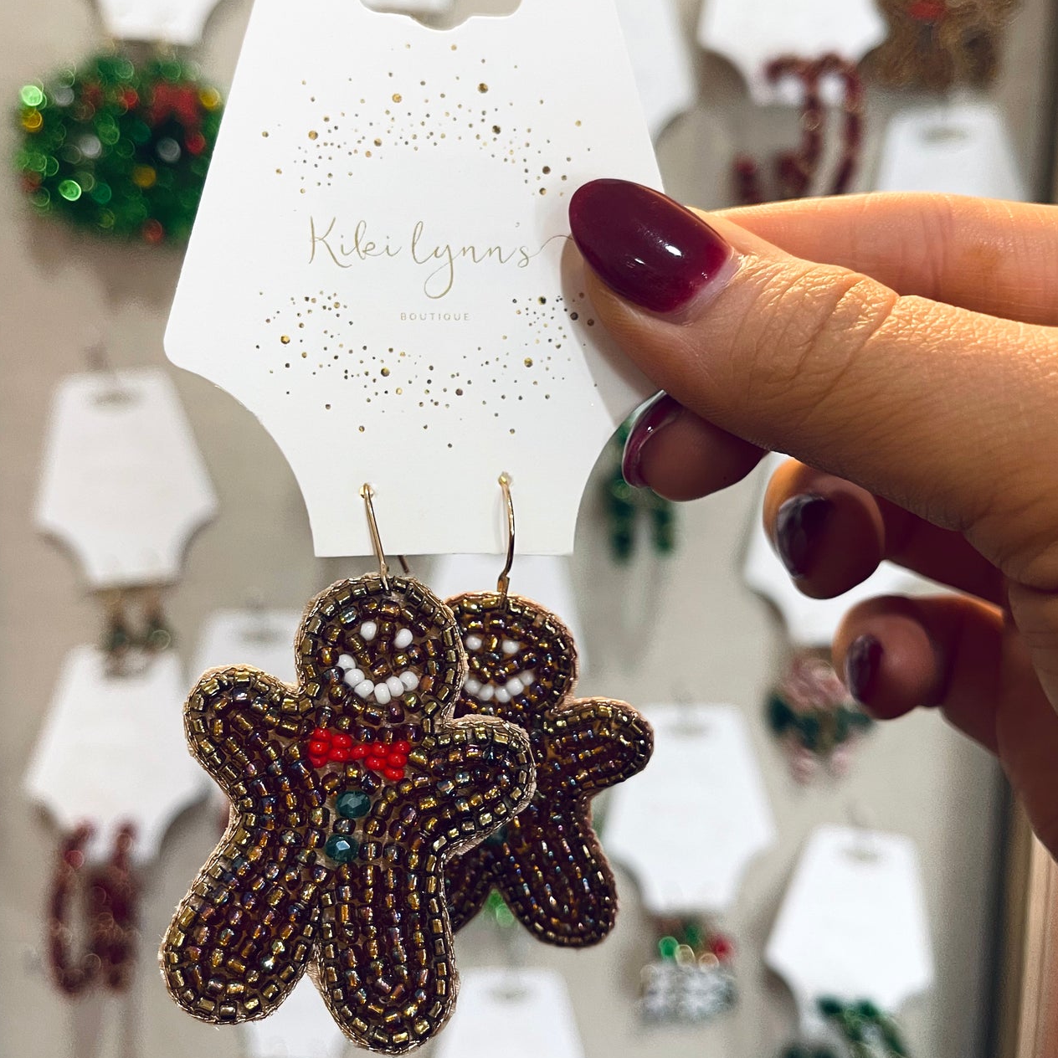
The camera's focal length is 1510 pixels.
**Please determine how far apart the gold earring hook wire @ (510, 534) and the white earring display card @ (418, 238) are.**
Estimated: 3.5 centimeters.

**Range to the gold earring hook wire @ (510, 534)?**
I'd estimate 17.3 centimeters.

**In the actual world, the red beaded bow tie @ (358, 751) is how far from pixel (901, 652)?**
About 10.2 centimeters apart.

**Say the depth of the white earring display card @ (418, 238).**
About 17.0 centimeters from the camera.

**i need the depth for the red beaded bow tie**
About 16.8 centimeters.

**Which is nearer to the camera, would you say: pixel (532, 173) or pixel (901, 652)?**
Pixel (532, 173), it seems.

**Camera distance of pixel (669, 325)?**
It's about 16.8 centimeters away.

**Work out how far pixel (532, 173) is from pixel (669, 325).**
Estimated: 2.3 centimeters.

